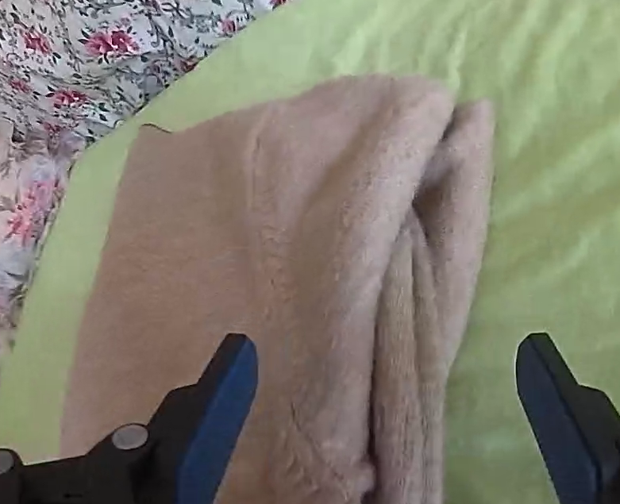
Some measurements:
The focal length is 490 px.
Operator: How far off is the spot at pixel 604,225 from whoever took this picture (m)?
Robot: About 0.143m
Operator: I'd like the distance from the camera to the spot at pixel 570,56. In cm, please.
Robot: About 17.4cm
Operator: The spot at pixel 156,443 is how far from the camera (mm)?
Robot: About 80mm
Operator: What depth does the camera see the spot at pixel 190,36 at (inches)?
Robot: About 17.1in
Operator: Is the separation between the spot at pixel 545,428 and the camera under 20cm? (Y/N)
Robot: Y
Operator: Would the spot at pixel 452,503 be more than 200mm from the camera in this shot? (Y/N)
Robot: N
